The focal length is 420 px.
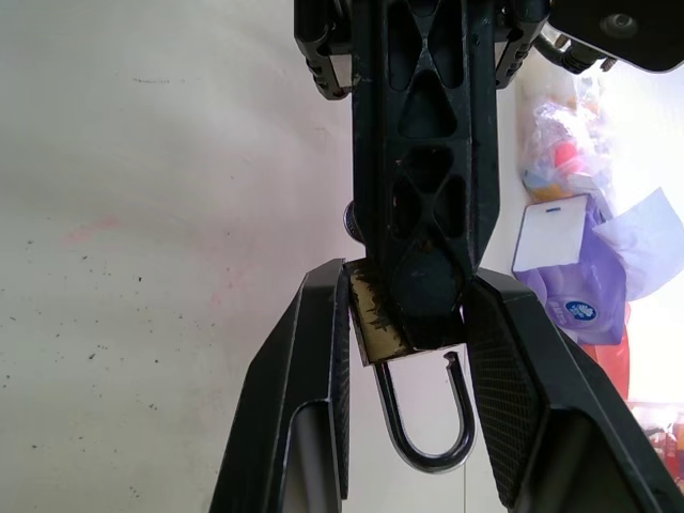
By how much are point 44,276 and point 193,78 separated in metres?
0.097

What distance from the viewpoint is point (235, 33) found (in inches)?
7.54

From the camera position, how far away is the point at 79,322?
0.127 m

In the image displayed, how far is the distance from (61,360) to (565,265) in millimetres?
339

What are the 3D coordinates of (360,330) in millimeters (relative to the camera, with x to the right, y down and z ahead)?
(5, 16, 90)

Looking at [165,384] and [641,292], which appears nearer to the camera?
[165,384]

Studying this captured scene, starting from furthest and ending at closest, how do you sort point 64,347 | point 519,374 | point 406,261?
point 64,347
point 406,261
point 519,374

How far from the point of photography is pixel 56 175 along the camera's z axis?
129 millimetres

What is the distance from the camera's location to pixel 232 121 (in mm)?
183

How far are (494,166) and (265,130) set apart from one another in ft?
0.440

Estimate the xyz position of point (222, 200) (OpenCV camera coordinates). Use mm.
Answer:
(-47, -22, 173)

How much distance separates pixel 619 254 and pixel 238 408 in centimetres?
38.9

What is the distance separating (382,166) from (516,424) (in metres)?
0.051

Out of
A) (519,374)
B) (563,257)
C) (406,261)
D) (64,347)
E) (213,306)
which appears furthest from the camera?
(563,257)

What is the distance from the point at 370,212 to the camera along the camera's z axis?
8.7cm

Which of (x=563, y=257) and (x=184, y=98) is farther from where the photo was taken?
(x=563, y=257)

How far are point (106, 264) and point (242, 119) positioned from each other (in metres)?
0.087

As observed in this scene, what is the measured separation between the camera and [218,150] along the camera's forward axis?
0.175 m

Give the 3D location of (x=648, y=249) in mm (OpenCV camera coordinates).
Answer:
(262, -5, 352)

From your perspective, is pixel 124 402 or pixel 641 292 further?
pixel 641 292

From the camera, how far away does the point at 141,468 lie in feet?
0.434

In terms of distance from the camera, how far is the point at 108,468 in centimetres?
12.6

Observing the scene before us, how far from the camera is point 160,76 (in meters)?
0.161
